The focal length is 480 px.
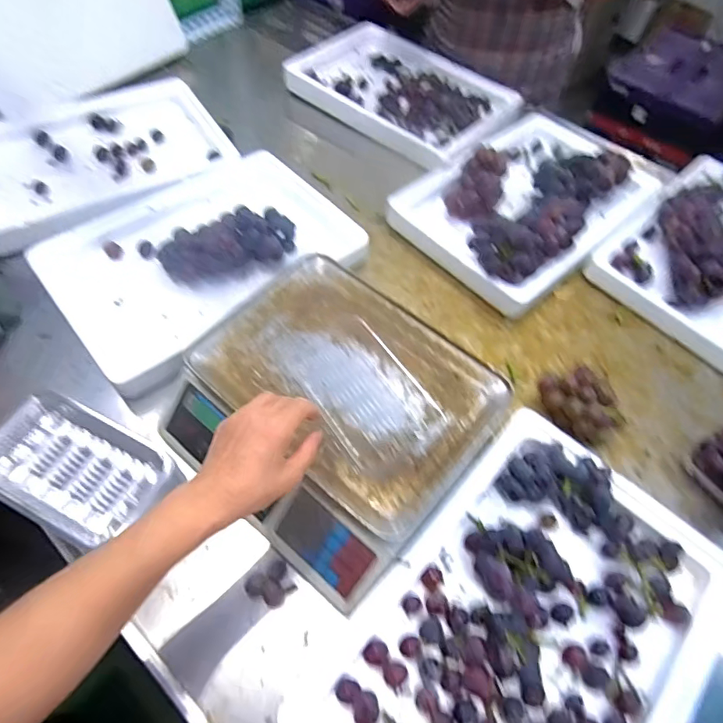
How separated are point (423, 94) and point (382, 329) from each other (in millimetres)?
761

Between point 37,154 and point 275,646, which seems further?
point 37,154

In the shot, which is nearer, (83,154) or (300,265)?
(300,265)

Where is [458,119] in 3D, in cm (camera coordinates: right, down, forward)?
(20.9, -52.1, 103.3)

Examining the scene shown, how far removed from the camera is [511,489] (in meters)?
0.57

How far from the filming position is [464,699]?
0.48 m

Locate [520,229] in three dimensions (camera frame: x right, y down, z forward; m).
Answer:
(0.239, -0.199, 0.722)

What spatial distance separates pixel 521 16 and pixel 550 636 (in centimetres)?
119.4

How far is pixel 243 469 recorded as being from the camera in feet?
1.20

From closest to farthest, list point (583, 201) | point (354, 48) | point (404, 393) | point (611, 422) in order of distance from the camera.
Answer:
point (404, 393) < point (611, 422) < point (583, 201) < point (354, 48)

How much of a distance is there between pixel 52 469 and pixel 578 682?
602mm

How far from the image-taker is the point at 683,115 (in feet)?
6.09

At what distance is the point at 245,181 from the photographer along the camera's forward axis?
0.86 meters

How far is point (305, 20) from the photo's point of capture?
135.0cm

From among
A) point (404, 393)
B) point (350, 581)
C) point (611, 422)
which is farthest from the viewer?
point (611, 422)

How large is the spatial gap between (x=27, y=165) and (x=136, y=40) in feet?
1.39

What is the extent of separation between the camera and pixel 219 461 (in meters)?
0.37

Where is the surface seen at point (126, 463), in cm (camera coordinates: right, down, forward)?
(-25.8, 11.2, 52.0)

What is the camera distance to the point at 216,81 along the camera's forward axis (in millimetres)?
1258

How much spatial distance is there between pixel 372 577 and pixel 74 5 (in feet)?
3.99

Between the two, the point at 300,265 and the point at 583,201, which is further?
the point at 583,201

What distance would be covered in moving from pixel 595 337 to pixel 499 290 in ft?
0.57

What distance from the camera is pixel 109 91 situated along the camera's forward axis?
104.0 cm
